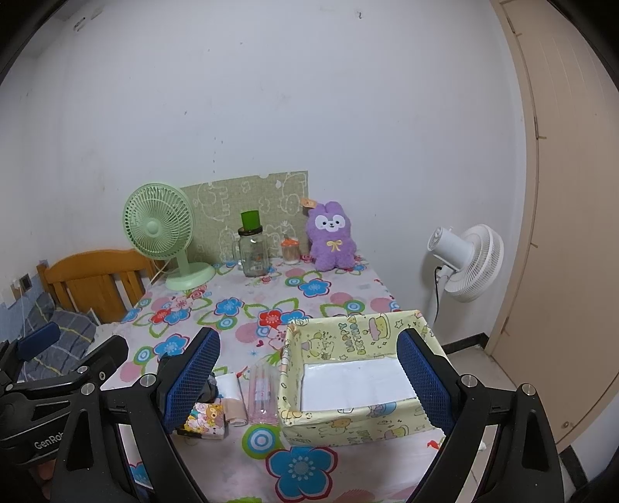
### Considering only the image's vertical axis, to reach the purple plush rabbit, which way does the yellow printed box located at (355,337) need to move? Return JSON.
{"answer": "up"}

### Compared with 5 cm, is the purple plush rabbit wider? Return JSON.
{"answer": true}

### If the gripper picked up the yellow printed box located at (355,337), would it bring it closer to the camera or farther from the camera to place it at the white floor fan? Return JSON.
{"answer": "farther"}

### Looking at the yellow printed box located at (355,337), would the purple plush rabbit have to come closer to the camera or go farther from it to end up there? Return JSON.
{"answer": "closer"}

### The white floor fan is where the purple plush rabbit has to end up. Which way does it move, left or right? Return JSON.
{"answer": "right"}

